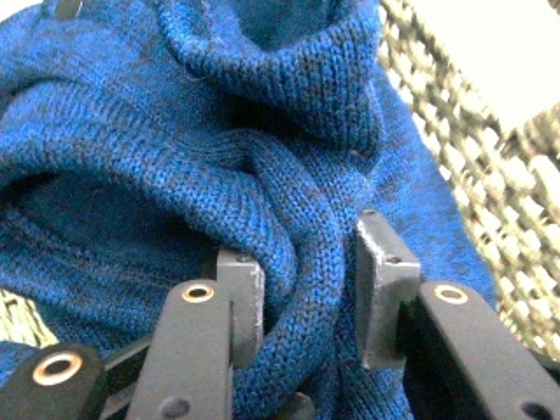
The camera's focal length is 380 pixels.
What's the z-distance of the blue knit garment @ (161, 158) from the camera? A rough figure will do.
3 in.
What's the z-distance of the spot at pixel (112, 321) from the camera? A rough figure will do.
3 in.
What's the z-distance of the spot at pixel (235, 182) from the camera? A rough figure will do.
3 in.
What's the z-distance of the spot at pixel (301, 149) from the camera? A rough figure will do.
4 in.
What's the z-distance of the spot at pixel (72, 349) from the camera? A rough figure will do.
2 in.
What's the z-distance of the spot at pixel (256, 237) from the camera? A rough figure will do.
3 in.
